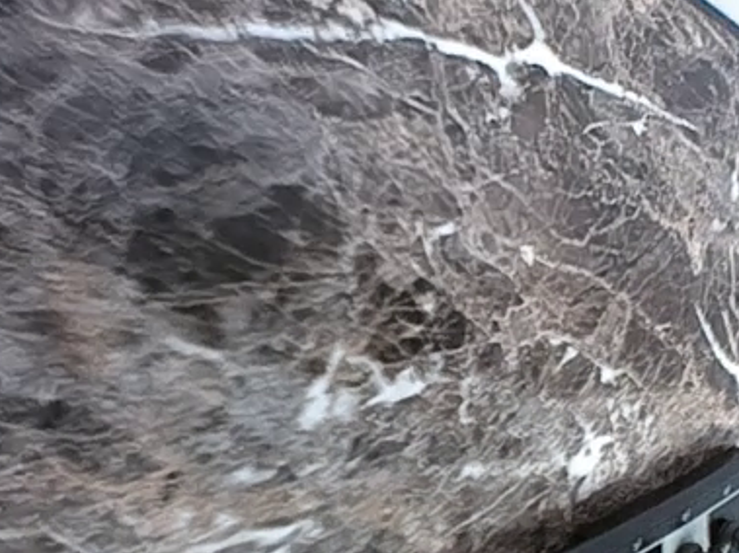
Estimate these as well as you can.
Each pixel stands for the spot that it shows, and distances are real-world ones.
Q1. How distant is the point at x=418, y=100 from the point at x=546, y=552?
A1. 17.3 cm.

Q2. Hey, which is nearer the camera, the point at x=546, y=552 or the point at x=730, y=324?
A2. The point at x=546, y=552.

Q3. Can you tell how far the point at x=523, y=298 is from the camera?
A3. 24.1 cm.

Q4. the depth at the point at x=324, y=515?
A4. 19.9 cm.

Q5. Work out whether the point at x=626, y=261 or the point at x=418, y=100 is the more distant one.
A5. The point at x=626, y=261.

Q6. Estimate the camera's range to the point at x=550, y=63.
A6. 26.4 cm.

